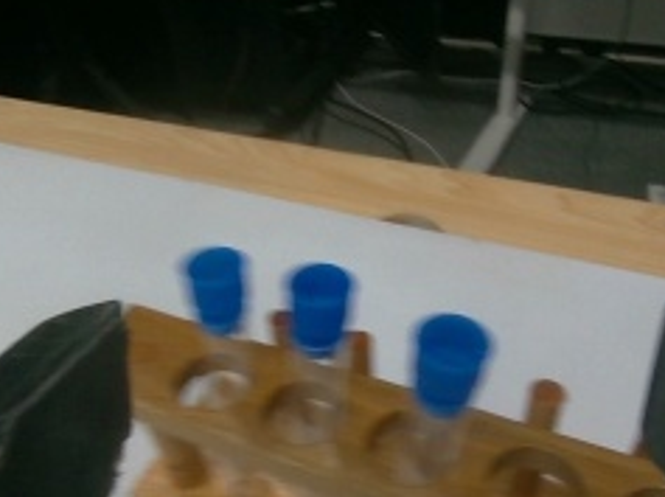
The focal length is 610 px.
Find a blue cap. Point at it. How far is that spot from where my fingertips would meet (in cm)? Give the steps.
Where the fingertips would meet: pixel (372, 335), depth ≈ 11.2 cm
Blue cap: pixel (450, 335), depth ≈ 12.7 cm
Forward = object depth - fingertip depth = 12.7 - 11.2 = 1.5 cm
Right of the fingertips ≈ 1.7 cm
Down from the fingertips ≈ 0.1 cm
Straight-line distance = √(forward² + right² + down²) = √(1.5² + 1.7² + 0.1²) = 2.3 cm
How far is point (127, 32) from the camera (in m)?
1.50
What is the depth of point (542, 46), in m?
1.97
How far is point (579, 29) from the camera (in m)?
1.48
